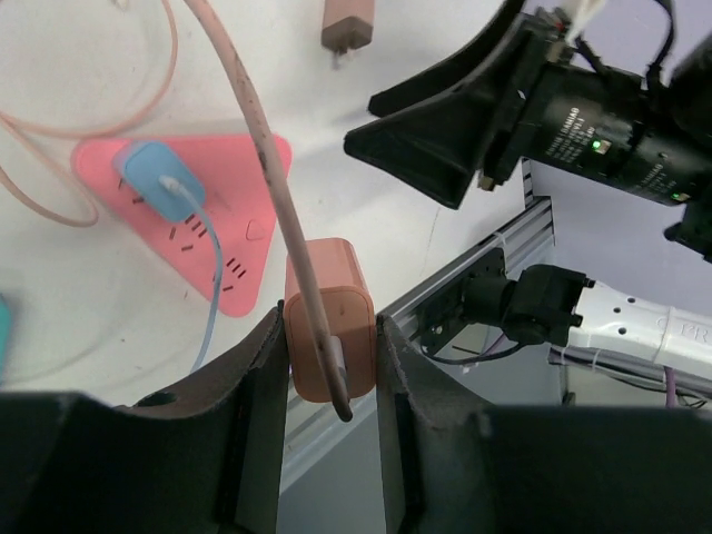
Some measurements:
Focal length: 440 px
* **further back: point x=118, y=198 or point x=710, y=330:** point x=710, y=330
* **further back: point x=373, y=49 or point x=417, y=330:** point x=417, y=330
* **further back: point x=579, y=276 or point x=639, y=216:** point x=639, y=216
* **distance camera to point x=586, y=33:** 0.609m
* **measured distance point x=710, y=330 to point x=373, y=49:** 0.420m
